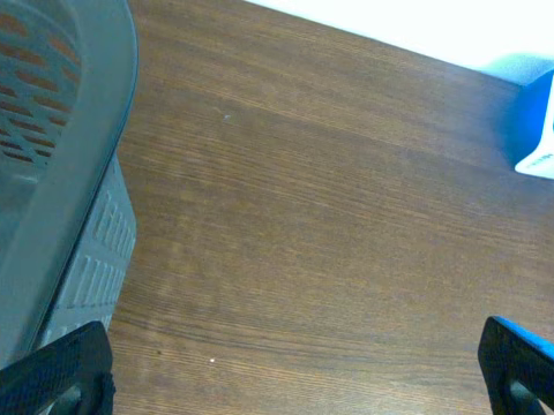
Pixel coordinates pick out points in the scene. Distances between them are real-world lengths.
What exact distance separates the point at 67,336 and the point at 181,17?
1.546ft

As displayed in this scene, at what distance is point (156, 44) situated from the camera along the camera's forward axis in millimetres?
455

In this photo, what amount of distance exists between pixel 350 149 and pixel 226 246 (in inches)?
7.49

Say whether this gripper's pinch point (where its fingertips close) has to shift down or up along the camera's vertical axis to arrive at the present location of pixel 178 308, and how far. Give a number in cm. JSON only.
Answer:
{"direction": "down", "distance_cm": 6.8}

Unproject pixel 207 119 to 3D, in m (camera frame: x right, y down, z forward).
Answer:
(-0.080, -0.102, 0.441)

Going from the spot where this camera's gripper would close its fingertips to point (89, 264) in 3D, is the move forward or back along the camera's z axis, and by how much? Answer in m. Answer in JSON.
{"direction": "forward", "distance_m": 0.128}

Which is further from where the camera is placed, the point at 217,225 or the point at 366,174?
the point at 366,174

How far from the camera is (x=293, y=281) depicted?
406 millimetres

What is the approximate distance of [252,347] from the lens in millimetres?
382

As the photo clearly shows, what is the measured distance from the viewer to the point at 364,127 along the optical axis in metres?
0.469

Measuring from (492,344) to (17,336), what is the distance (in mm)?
127

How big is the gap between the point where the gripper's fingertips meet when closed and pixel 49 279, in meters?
0.077

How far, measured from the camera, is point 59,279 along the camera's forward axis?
12.0 centimetres

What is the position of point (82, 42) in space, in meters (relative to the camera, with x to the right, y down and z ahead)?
(-0.068, -0.058, 0.135)

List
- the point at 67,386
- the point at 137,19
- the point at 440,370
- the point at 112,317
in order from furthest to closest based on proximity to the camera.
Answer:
the point at 137,19, the point at 440,370, the point at 112,317, the point at 67,386

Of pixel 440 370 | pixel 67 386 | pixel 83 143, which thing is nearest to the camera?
pixel 67 386

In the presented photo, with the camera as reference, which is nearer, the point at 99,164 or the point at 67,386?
the point at 67,386

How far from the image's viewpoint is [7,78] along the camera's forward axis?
0.774ft

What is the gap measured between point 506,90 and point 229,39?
0.394 m

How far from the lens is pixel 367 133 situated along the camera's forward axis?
0.467m

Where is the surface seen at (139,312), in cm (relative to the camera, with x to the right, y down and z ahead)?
(-13.5, 10.4, 37.6)

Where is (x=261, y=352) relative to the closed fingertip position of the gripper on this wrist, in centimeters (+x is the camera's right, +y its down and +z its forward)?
(-2.0, 11.4, 28.7)

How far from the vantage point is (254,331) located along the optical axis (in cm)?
38.7

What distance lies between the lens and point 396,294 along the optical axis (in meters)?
0.419

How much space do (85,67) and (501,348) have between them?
15.2cm

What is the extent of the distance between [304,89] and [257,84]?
5.8 cm

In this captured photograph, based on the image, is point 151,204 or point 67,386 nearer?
point 67,386
